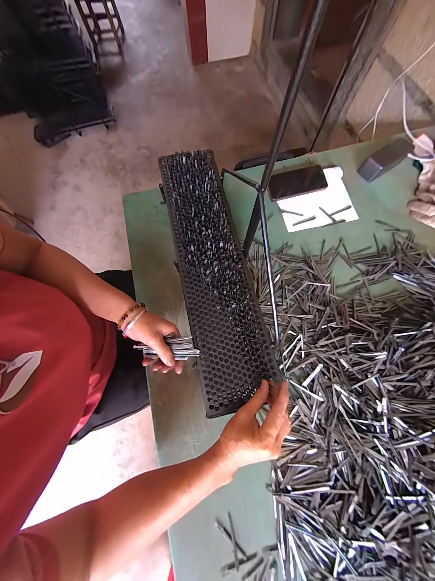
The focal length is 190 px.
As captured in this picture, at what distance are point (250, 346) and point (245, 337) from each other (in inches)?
0.71

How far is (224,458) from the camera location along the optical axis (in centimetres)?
25.6

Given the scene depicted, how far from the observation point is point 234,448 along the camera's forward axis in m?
0.255

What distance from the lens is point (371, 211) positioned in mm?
506

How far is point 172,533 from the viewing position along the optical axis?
324 mm

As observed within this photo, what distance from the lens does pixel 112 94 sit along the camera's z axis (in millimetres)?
1550

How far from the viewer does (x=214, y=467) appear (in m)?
0.257

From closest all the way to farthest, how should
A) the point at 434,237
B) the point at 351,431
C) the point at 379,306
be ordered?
the point at 351,431, the point at 379,306, the point at 434,237

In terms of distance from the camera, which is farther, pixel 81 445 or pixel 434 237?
pixel 81 445

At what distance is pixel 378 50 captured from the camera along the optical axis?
774 millimetres

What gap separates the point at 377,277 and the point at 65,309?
0.645 m

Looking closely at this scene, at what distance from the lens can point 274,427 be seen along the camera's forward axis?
0.241 metres

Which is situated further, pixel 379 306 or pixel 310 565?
pixel 379 306

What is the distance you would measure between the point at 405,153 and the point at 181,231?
66.2 centimetres

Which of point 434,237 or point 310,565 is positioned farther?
point 434,237

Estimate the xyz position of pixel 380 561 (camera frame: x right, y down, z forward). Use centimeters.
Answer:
(25.6, 42.5, 29.1)

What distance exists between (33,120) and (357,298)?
107.38 inches

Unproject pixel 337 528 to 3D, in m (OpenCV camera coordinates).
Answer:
(0.203, 0.405, 0.315)

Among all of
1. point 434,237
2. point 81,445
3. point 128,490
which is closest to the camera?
point 128,490

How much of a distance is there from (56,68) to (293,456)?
2577 millimetres

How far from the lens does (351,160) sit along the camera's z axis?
563 mm

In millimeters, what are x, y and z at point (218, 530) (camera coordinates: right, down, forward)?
(2, 422, 327)

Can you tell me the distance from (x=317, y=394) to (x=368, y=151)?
0.684 meters
